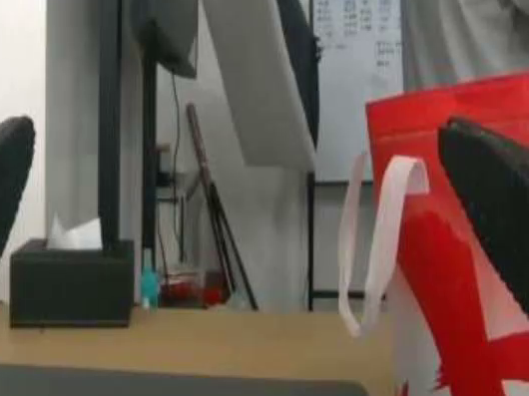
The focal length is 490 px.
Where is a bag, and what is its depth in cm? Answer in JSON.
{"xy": [481, 383], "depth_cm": 34.7}
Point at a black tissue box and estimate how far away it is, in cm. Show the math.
Location: (62, 288)
Endpoints: (10, 283), (133, 283)
Apparent span = 133 - 10 = 123 px
Physical span ≈ 20.4 cm
Distance = focal length · physical span / apparent span = 490 · 20.4 / 123 = 81.3 cm
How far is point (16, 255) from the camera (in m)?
0.810
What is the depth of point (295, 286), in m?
3.244
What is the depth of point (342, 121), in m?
2.733
